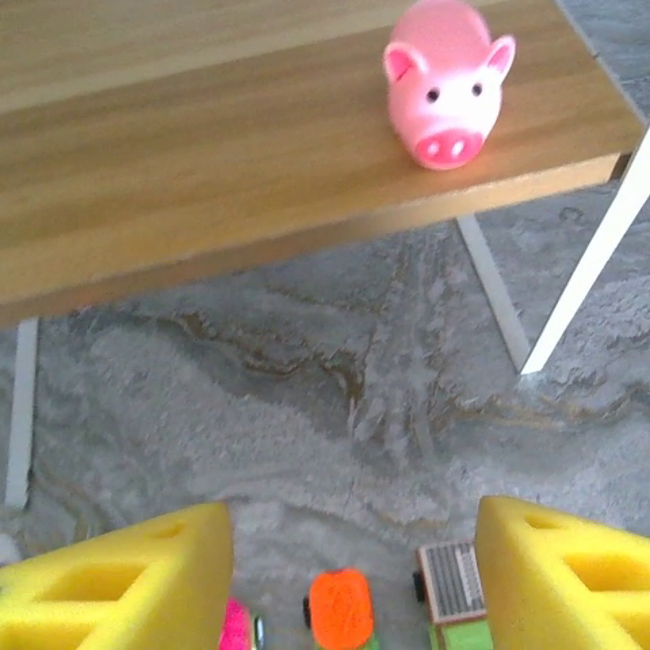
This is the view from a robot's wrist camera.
The pink pig sits 11.2 centimetres from the gripper's fingertips.
